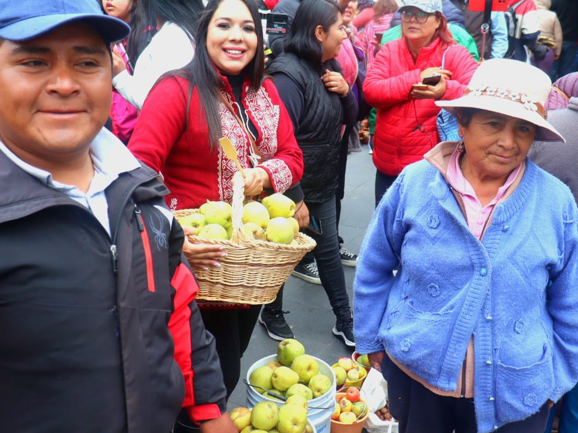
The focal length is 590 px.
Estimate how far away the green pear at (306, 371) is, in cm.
316.0
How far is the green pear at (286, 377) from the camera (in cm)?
305.5
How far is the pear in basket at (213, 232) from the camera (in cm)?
228.1
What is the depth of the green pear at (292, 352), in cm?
322.9
